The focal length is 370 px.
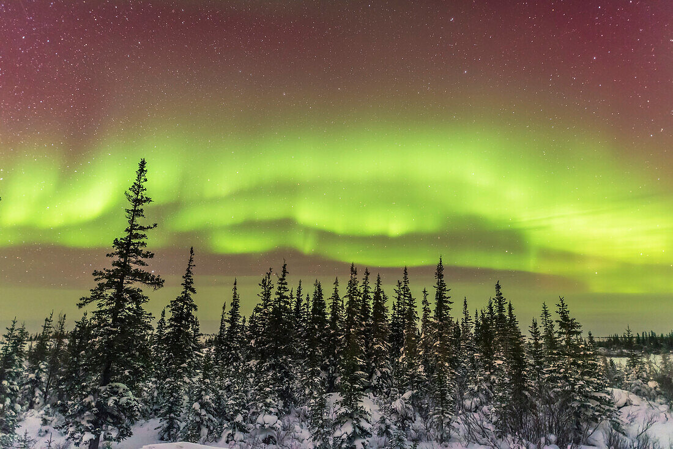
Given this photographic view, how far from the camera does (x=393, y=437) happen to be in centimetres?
2845

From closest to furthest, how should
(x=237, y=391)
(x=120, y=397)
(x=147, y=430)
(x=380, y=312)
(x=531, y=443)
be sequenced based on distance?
1. (x=531, y=443)
2. (x=120, y=397)
3. (x=237, y=391)
4. (x=147, y=430)
5. (x=380, y=312)

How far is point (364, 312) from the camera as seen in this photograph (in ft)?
152

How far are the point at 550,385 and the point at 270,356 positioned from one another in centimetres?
2776

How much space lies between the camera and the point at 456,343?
62.0 metres

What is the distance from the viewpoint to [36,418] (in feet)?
150

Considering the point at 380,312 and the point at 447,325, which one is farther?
the point at 380,312

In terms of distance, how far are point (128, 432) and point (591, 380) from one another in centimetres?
3525

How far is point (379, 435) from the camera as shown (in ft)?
93.8

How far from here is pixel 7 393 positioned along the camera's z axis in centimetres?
3403

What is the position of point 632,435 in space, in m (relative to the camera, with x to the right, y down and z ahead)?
(23.32, 16.58, 29.33)

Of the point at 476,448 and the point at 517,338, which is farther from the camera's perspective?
the point at 517,338

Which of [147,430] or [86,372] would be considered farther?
[147,430]

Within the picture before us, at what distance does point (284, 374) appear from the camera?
4006 centimetres

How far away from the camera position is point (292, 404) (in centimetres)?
3984

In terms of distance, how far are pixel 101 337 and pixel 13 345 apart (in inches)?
1140

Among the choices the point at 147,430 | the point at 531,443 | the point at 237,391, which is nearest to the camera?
the point at 531,443

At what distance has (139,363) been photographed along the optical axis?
2467cm

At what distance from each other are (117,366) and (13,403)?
2230 centimetres

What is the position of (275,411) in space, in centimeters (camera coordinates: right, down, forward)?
(-506, 1543, 3067)

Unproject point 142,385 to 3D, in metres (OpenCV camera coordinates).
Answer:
(-13.78, 11.43, 26.53)

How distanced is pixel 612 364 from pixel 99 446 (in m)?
88.4

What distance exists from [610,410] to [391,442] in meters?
17.6
